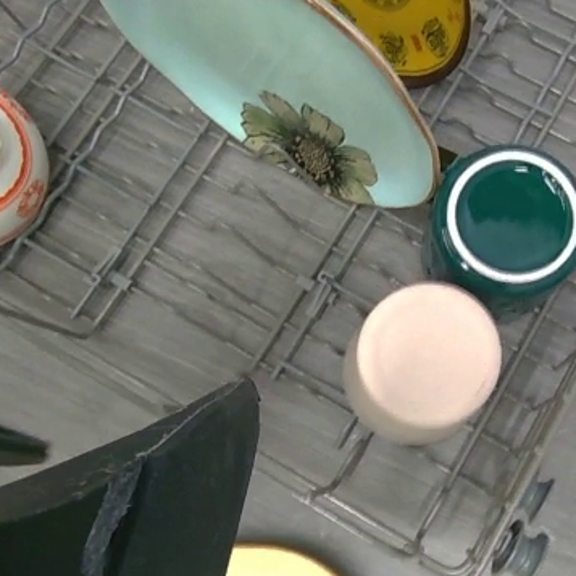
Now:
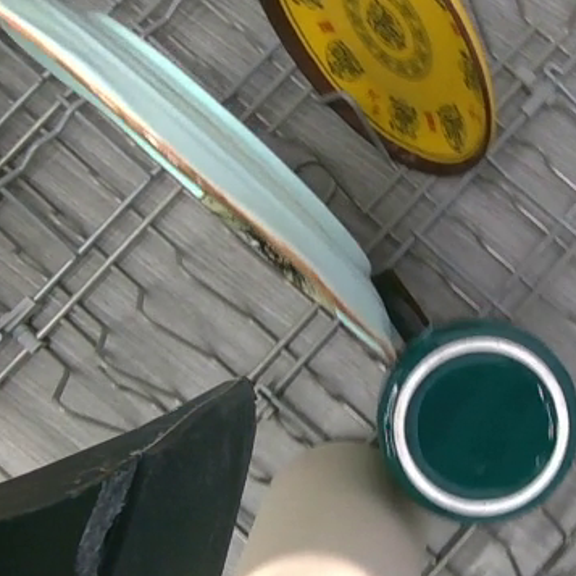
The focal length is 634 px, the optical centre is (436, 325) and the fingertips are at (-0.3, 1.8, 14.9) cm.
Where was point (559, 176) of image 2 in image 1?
[523, 76]
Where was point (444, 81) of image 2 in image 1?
out of view
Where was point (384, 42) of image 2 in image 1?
out of view
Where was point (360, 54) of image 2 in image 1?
[352, 4]
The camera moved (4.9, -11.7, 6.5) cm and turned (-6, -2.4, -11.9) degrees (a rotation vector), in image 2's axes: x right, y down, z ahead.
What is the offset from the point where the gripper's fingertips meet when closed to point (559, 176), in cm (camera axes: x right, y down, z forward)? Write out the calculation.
Same point in image 1: (523, 76)
Lens distortion: small
With the camera's turn undone = (523, 76) rotated by (6, 2.4, 11.9) degrees = (614, 22)
Disparity in y = 22 − 176 = -154 px
Pixels from centre = 22 − 325 = -303 px
Depth = (focal length × move down − pixels from centre × move ahead) ÷ disparity = (634 × (-11.7) − (-303) × 6.5) ÷ (-154) = (-7417.8 − (-1969.5)) ÷ (-154) = -5448.3 ÷ (-154) = 35.4 cm
Right of the camera = (x − centre x) × depth ÷ focal length = (559 − 436) × 35.4 ÷ 634 = 6.9 cm
Down from the camera = (y − centre y) × depth ÷ focal length = (176 − 325) × 35.4 ÷ 634 = -8.3 cm
From the fingertips = (right, down, depth) − fingertips = (6.9, -8.3, 35.4) − (-0.3, 1.8, 14.9) = (7.2, -10.1, 20.5) cm
Is that point where the fingertips would close? no
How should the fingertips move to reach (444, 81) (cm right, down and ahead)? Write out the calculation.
Same point in image 1: out of view, so can't triangulate
Estimated depth ≈ 28.3 cm
Right of the camera = (x − centre x) × depth ÷ focal length = (444 − 436) × 28.3 ÷ 634 = 0.4 cm
Down from the camera = (y − centre y) × depth ÷ focal length = (81 − 325) × 28.3 ÷ 634 = -10.9 cm
From the fingertips = (right, down, depth) − fingertips = (0.4, -10.9, 28.3) − (-0.3, 1.8, 14.9) = (0.7, -12.7, 13.4) cm
Is that point where the fingertips would close? no
